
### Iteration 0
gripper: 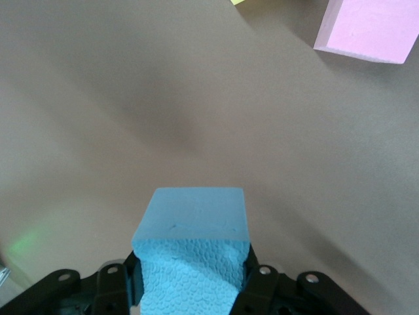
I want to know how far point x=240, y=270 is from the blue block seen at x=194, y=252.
The distance is about 0.025 m.

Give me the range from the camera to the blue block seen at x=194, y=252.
0.122 m or so.

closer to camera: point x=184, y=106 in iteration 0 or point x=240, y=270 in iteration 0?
It looks like point x=240, y=270 in iteration 0 is nearer.

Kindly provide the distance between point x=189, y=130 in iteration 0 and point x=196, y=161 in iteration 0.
They're about 0.041 m apart.


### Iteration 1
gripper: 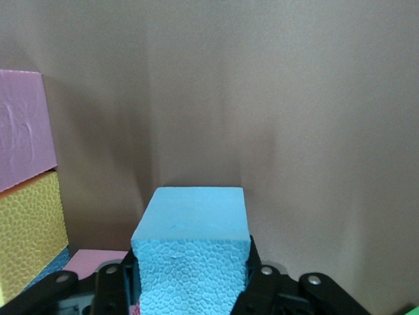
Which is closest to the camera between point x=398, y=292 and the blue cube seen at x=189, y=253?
The blue cube seen at x=189, y=253 is closer.

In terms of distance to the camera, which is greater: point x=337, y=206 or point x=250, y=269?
Point x=337, y=206, it's more distant.

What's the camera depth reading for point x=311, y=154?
Roughly 0.168 m.


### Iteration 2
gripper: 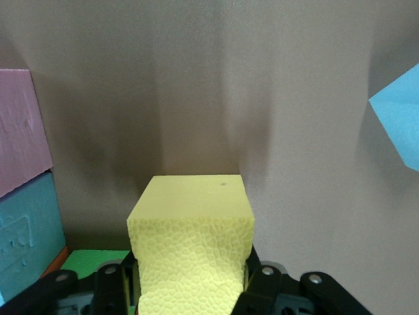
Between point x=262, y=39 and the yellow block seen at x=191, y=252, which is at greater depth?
Point x=262, y=39 sits farther back.

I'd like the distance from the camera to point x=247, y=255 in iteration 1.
Roughly 0.121 m.

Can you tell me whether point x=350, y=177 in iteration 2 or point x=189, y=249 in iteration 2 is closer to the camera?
The nearer one is point x=189, y=249 in iteration 2.

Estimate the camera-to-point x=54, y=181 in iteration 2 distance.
About 0.175 m.

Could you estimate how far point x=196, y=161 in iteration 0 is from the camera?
Roughly 0.326 m.

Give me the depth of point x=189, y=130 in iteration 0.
Maybe 0.311 m.

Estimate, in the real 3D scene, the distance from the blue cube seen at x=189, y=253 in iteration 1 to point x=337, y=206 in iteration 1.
Close to 0.114 m.

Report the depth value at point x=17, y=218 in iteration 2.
Approximately 0.141 m.

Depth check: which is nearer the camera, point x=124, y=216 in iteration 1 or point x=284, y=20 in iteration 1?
It looks like point x=284, y=20 in iteration 1 is nearer.

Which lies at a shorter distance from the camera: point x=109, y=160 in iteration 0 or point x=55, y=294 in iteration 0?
That's point x=55, y=294 in iteration 0.

